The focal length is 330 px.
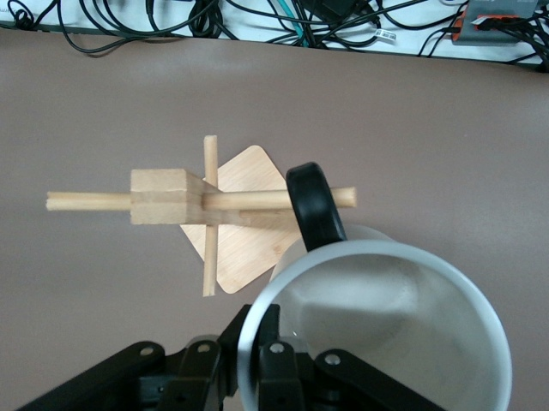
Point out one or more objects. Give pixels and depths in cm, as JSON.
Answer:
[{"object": "cup", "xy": [386, 324], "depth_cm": 18.3}]

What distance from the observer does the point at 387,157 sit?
1.606 ft

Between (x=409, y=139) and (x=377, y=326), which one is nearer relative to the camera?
(x=377, y=326)

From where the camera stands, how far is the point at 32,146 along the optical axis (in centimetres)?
49.7

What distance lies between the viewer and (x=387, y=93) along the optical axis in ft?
1.623

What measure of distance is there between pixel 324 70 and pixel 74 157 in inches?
15.67

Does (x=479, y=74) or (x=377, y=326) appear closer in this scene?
(x=377, y=326)

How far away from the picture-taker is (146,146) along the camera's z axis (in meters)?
0.495

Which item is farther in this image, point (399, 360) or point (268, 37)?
point (268, 37)

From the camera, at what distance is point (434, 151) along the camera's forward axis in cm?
48.9

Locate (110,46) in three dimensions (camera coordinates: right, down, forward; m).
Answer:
(-0.253, -0.246, 0.499)

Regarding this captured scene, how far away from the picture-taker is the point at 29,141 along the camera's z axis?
1.633 ft

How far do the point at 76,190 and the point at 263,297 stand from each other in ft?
1.560

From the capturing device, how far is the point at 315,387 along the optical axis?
107 millimetres

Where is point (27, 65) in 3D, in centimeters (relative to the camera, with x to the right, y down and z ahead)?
(-38.1, -22.0, 50.4)

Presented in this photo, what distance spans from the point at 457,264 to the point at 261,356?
0.457 meters

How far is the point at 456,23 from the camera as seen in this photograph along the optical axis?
0.495 m

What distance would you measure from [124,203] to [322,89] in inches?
16.01
